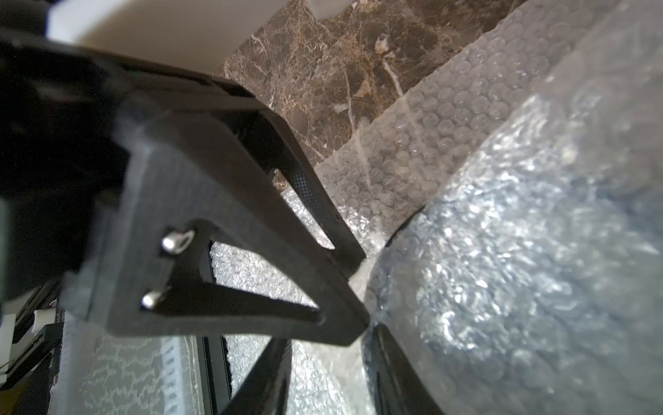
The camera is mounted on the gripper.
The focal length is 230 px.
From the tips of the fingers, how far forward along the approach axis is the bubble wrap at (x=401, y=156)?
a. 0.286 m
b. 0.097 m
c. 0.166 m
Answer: b. 0.097 m
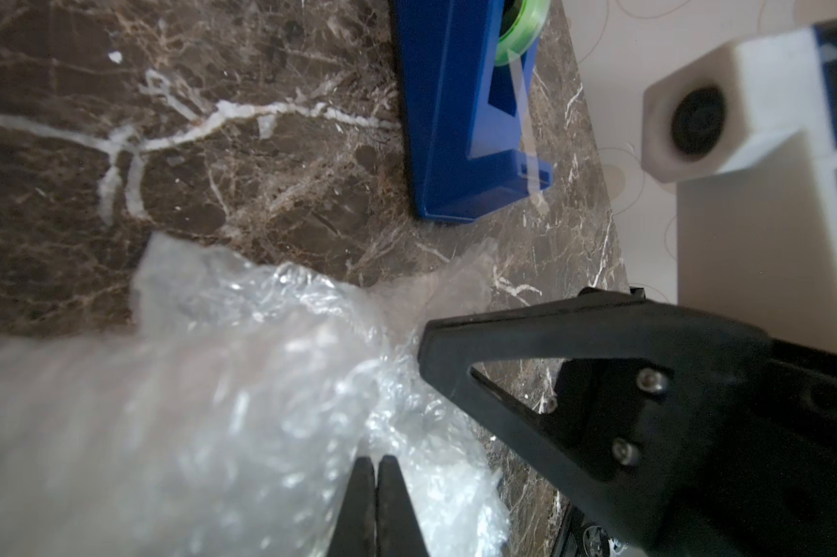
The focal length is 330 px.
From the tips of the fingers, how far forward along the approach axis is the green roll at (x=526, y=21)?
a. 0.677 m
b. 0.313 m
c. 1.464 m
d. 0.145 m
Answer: d. 0.145 m
